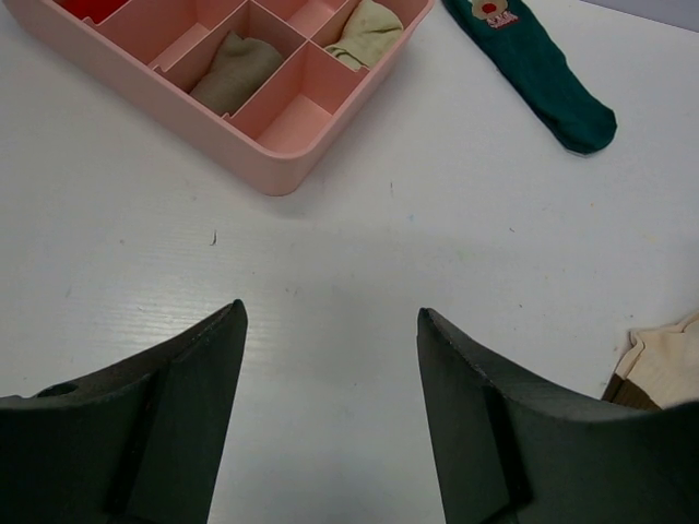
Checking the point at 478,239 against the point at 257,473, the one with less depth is the point at 257,473.
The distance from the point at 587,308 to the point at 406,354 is 7.5 inches.
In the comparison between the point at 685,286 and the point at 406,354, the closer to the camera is the point at 406,354.
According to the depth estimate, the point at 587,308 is 16.1 inches from the camera.
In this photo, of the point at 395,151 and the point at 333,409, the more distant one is the point at 395,151.
